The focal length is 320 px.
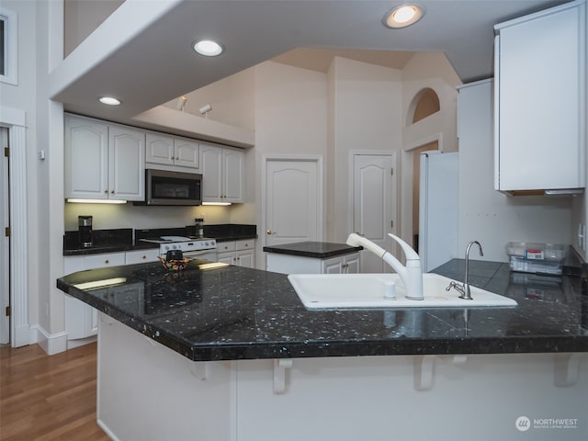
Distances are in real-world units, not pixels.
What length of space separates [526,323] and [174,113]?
3.62m

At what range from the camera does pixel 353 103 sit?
433 centimetres

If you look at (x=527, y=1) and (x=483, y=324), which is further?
(x=527, y=1)

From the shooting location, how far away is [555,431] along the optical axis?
1.08 m

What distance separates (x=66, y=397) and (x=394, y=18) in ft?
9.61

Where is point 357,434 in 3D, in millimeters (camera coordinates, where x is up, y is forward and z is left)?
(-688, 1026, -206)

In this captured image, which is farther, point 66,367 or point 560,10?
point 66,367

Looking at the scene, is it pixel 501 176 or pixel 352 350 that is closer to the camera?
pixel 352 350

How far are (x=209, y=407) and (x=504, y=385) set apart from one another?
99cm

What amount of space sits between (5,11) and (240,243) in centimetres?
321

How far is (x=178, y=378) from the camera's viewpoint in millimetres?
1218

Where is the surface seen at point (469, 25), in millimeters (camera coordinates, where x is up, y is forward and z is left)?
(906, 1478, -816)

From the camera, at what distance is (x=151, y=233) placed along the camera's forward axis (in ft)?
12.8

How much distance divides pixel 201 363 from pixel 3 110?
3107mm

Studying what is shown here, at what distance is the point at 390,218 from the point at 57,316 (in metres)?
3.84

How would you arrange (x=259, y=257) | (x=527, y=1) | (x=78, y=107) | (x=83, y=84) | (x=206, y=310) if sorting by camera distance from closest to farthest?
(x=206, y=310)
(x=527, y=1)
(x=83, y=84)
(x=78, y=107)
(x=259, y=257)

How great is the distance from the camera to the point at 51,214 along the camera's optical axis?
2.72 meters

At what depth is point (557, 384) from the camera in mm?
1060

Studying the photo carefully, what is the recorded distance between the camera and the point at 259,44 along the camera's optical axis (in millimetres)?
1664

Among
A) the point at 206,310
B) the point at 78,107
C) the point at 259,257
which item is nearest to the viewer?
the point at 206,310

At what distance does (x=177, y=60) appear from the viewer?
6.06 feet

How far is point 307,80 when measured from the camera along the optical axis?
4.67 meters

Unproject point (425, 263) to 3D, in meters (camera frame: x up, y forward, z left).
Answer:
(-0.35, 2.62, -1.09)
